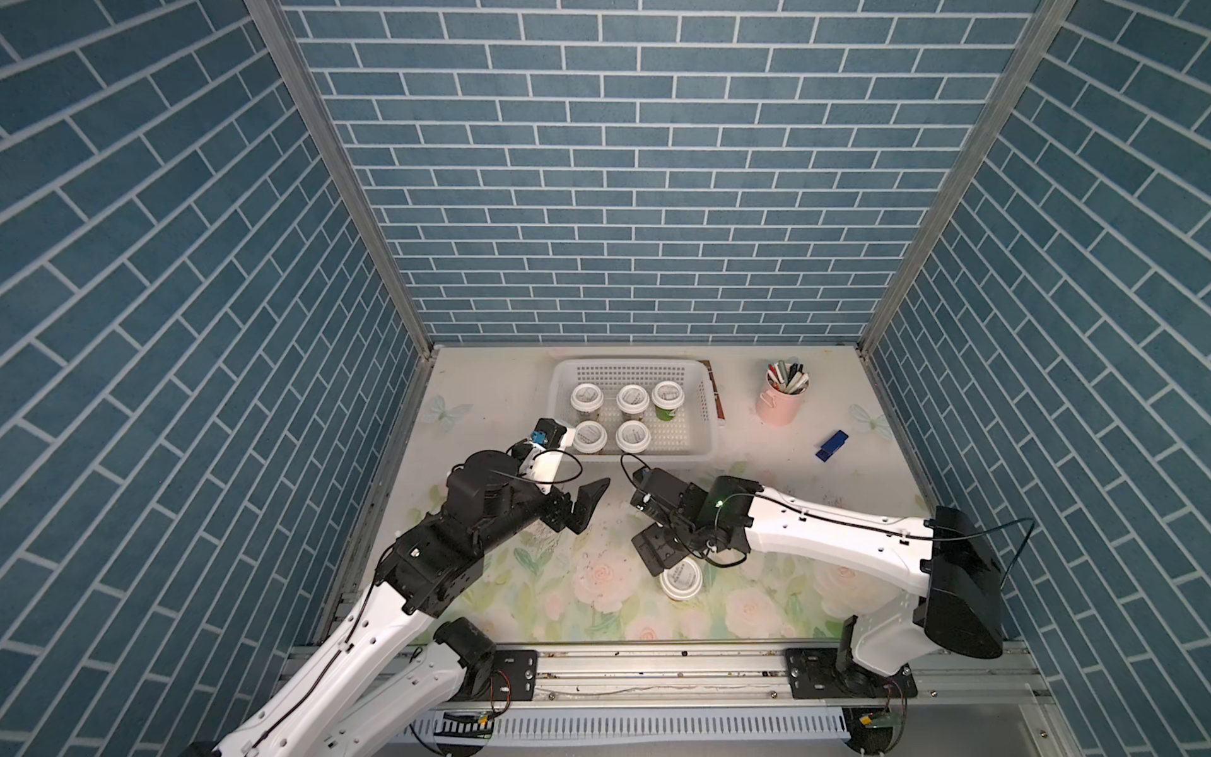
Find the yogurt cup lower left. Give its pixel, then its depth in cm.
(587, 399), 102.3 cm
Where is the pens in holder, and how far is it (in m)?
(793, 379), 1.026 m
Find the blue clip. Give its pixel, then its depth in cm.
(839, 438), 103.0 cm
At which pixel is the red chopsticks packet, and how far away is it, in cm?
(721, 407), 109.4 cm
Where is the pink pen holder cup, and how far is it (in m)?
(778, 405), 1.014 m
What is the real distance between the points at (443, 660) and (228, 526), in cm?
35.9
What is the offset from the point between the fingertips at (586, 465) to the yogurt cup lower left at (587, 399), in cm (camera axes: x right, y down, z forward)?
-2.8, -9.0, 33.0
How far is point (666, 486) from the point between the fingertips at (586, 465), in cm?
14.3
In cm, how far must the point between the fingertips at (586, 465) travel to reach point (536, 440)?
14.8
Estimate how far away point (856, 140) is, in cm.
87.1
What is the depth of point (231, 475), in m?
0.657
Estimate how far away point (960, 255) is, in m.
0.936
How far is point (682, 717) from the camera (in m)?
0.719
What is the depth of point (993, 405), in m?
0.850
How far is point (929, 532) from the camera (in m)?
0.454
